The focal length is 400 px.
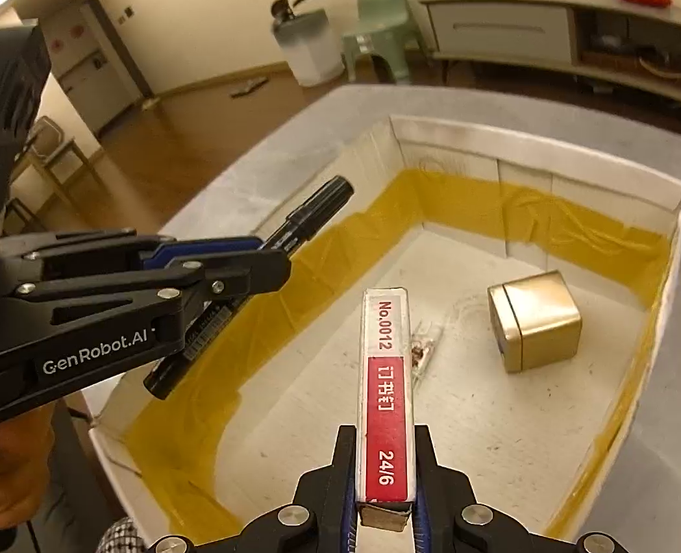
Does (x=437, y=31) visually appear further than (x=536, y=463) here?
Yes

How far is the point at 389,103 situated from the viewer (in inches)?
24.22

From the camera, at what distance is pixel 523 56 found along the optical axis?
1279 millimetres

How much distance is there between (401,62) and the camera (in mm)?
1716

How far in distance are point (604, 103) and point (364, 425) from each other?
1.681 meters

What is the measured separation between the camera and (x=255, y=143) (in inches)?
77.25

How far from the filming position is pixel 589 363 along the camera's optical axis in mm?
231

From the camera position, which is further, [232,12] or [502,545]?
[232,12]

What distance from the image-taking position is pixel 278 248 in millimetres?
178

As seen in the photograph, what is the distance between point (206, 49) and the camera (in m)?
3.115

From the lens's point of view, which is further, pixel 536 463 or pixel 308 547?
pixel 536 463

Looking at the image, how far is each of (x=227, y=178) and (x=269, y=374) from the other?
43.1 centimetres

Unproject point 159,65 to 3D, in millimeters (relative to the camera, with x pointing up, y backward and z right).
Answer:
(2486, -3836, -2112)

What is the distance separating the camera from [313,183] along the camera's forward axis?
0.267 metres

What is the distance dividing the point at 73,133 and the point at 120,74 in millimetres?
1413

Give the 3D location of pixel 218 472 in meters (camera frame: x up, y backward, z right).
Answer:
(-0.148, -0.276, -0.099)

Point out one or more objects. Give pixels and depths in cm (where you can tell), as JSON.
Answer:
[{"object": "red-and-white staple box", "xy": [384, 398], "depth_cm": 10.0}, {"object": "small clear packet", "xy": [424, 352]}, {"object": "gold tin", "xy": [537, 330], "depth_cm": 21.7}]

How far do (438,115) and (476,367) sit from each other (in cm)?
40.2
